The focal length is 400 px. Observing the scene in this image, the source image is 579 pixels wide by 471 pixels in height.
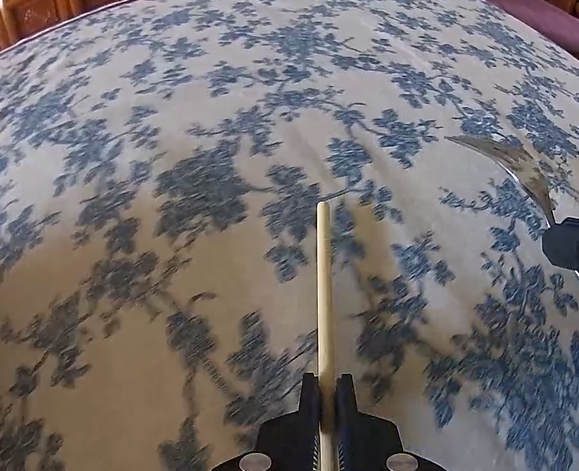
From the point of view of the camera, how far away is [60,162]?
22.9cm

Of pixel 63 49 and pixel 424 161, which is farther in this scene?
pixel 63 49

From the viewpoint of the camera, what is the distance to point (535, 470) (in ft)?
0.338

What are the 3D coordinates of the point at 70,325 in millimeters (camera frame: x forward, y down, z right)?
(152, 36, -98)

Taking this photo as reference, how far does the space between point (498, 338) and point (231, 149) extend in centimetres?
16.8

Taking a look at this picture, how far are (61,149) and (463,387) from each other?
275 mm

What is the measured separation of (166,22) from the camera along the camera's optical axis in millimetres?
386

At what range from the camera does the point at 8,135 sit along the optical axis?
10.55 inches

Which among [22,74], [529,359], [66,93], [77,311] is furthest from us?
[22,74]

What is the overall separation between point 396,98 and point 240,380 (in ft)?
0.676

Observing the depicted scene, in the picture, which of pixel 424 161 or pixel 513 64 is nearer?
pixel 424 161

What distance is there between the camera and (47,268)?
17.4cm

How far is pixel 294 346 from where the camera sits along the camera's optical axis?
0.142 metres

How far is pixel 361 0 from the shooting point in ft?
1.326

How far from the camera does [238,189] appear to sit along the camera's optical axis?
19.8 centimetres

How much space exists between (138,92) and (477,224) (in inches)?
9.95

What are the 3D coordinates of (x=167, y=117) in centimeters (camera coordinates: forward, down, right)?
(24.7, -7.9, -8.1)

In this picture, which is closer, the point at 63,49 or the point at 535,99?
the point at 535,99

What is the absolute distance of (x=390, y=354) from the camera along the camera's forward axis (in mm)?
138

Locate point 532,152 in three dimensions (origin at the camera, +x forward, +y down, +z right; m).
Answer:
(0.214, -0.058, 0.152)

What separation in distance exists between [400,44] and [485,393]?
0.988ft

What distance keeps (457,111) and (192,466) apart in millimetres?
253

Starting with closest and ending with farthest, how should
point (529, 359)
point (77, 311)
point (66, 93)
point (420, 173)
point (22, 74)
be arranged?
point (529, 359) → point (77, 311) → point (420, 173) → point (66, 93) → point (22, 74)
